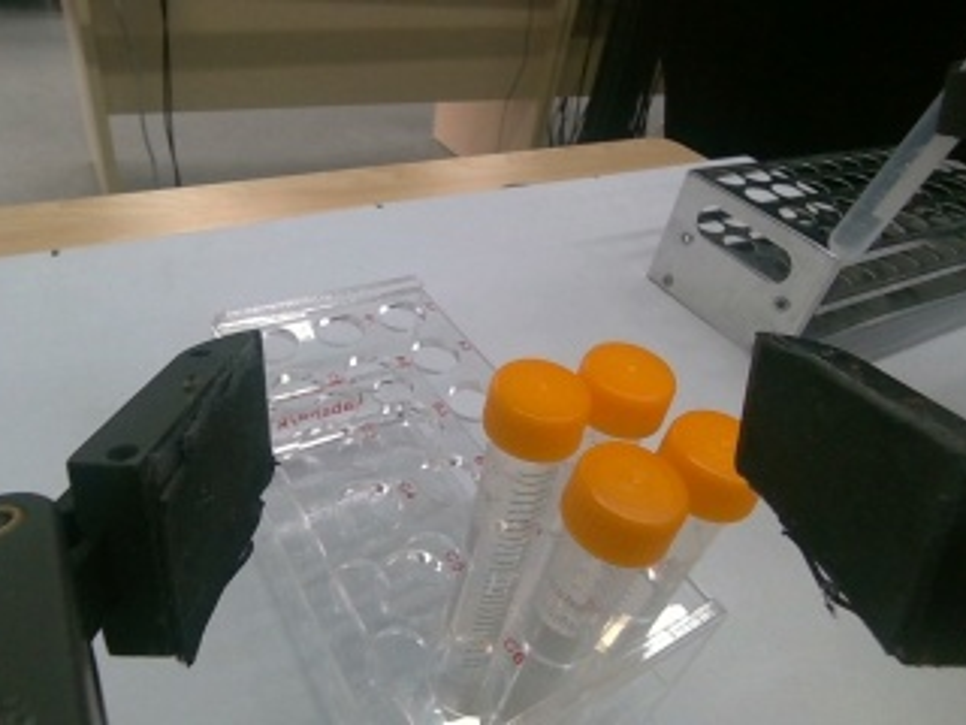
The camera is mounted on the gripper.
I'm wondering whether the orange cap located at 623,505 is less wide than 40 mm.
Yes
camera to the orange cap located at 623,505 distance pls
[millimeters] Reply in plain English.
The orange cap located at 623,505 has a depth from the camera of 111 mm.
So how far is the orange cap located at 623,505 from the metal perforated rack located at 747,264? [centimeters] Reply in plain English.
The orange cap located at 623,505 and the metal perforated rack located at 747,264 are 29.3 cm apart.
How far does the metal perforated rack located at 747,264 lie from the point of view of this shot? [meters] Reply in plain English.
The estimated depth of the metal perforated rack located at 747,264 from the camera is 0.358 m.
